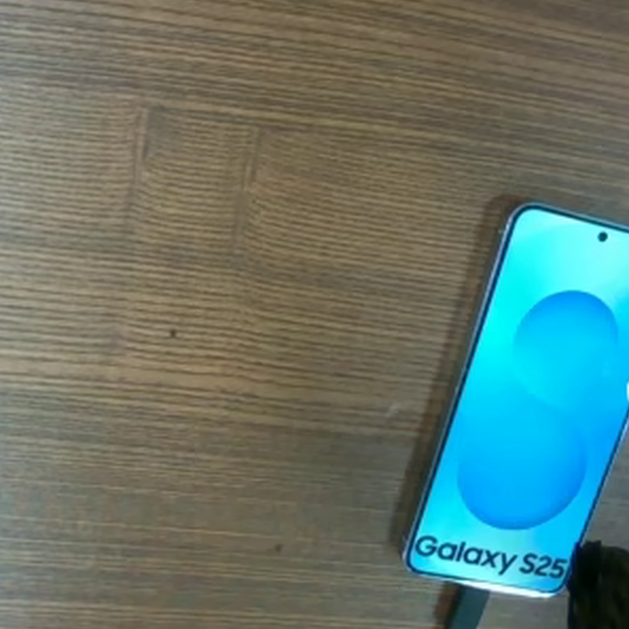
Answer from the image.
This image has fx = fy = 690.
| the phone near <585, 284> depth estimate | 0.244 metres |
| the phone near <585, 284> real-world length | 0.144 metres |
